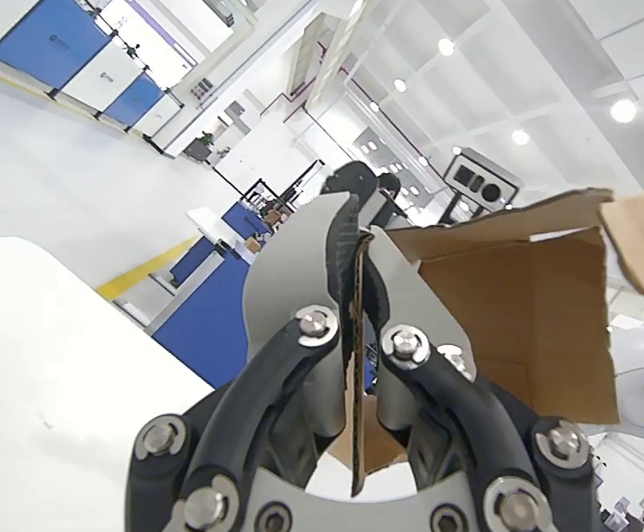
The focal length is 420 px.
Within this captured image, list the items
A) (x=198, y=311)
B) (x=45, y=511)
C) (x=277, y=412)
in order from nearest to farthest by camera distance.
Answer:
(x=277, y=412)
(x=45, y=511)
(x=198, y=311)

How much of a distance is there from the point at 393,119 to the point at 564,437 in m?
7.342

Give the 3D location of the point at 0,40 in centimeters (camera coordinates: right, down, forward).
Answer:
(-280.2, -194.9, 353.0)

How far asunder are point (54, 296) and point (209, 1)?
6973 mm

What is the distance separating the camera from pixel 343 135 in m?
6.769

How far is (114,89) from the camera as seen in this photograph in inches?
200.68

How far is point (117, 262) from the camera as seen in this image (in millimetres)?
2762

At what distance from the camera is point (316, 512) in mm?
63

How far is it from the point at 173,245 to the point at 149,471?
4047mm

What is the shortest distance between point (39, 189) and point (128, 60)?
118.77 inches

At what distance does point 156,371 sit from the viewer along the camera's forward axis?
2.140 ft

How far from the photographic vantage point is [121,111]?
5478 mm

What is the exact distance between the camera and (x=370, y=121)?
22.328 feet

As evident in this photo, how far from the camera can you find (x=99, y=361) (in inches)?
22.14

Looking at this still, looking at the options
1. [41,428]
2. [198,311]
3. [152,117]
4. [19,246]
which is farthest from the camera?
[152,117]

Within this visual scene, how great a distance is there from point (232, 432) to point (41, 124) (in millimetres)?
4548

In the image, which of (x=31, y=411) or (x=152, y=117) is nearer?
(x=31, y=411)

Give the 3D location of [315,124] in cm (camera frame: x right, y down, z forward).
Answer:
(-9.8, -225.1, 651.3)

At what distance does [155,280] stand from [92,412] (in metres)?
2.650

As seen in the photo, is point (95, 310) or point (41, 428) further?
point (95, 310)

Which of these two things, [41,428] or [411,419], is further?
[41,428]

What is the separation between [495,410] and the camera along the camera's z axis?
0.245ft

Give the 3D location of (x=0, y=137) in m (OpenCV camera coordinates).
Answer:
(-2.159, -0.855, 2.808)
